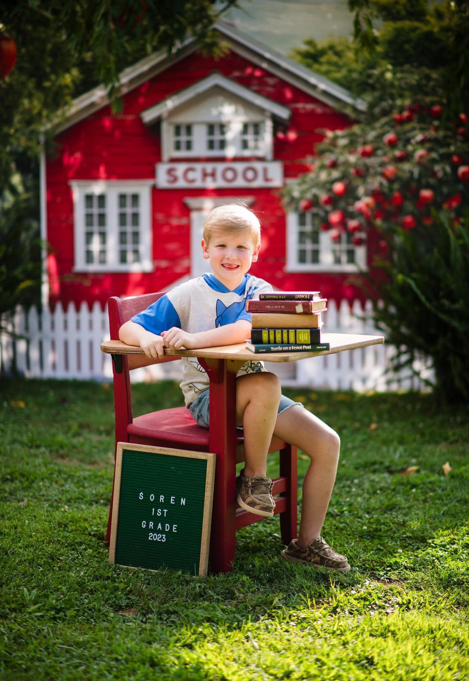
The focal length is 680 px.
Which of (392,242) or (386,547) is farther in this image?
(392,242)

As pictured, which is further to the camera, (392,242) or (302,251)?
(302,251)

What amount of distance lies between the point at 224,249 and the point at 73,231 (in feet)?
29.1

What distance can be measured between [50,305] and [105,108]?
343 cm

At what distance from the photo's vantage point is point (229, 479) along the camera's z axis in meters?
3.07

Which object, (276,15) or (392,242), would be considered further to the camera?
(276,15)

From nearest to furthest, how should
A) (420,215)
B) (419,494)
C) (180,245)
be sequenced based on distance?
(419,494)
(420,215)
(180,245)

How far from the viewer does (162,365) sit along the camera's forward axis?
36.2 ft

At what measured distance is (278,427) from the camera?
3242 millimetres

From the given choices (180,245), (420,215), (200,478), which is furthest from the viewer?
(180,245)

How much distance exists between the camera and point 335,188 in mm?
9062

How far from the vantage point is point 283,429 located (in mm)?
3238

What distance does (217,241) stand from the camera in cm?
322

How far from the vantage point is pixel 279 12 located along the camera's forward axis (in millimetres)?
12125

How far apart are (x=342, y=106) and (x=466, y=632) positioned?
932cm

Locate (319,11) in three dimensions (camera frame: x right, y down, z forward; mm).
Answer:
(1489, -5770, 11867)

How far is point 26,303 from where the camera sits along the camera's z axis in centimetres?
952

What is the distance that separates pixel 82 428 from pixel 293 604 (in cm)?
417

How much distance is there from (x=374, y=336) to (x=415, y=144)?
6.39 meters

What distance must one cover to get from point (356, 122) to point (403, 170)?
2493 mm

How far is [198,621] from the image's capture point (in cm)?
269

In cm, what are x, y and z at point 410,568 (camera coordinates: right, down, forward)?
(85, 111, 328)

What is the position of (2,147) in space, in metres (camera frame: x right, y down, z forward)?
(-3.26, -2.72, 9.52)
